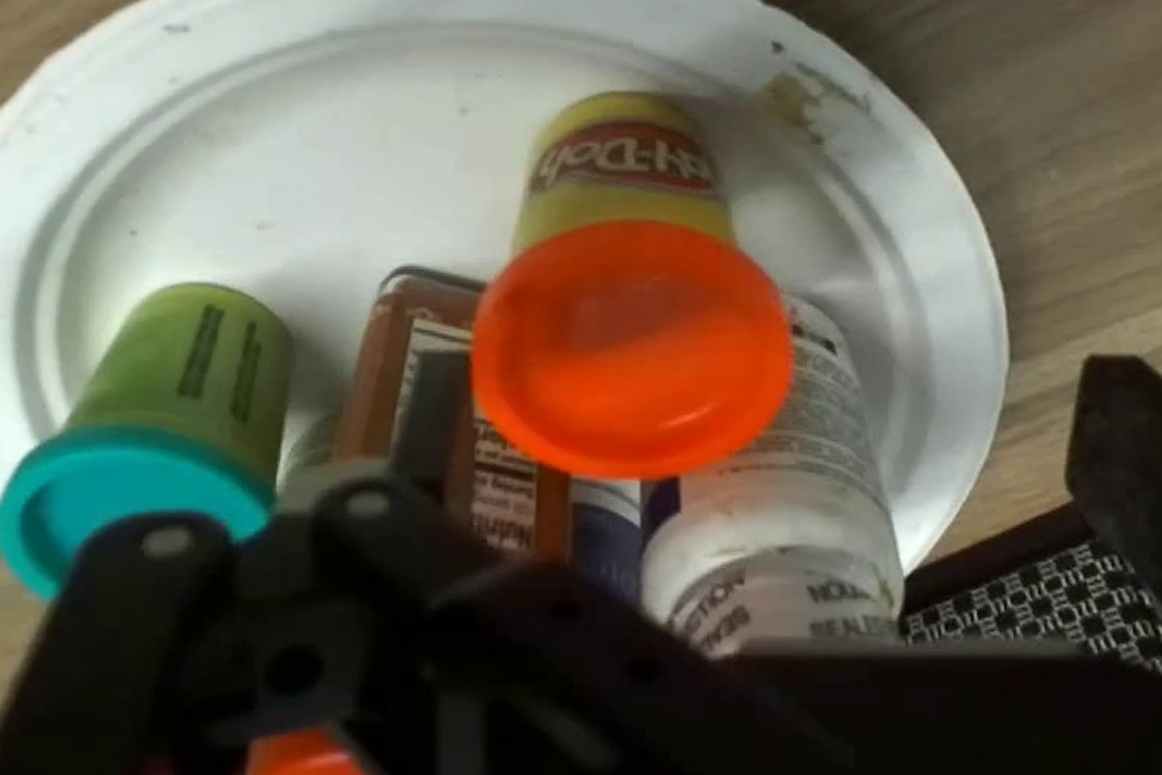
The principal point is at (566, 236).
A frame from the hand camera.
### Assuming the axes x right, y down, z forward, what is the location of the orange-red lid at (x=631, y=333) in cm relative to the camera?
[1.0, 1.5, 17.5]

